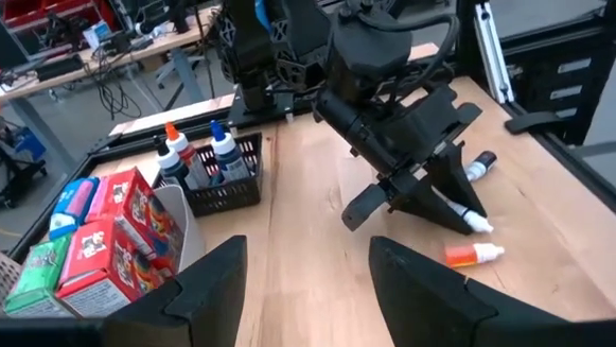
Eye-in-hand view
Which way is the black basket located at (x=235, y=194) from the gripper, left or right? left
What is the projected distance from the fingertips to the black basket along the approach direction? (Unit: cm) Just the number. 32
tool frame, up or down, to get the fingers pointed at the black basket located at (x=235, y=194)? down
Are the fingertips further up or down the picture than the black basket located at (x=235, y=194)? down
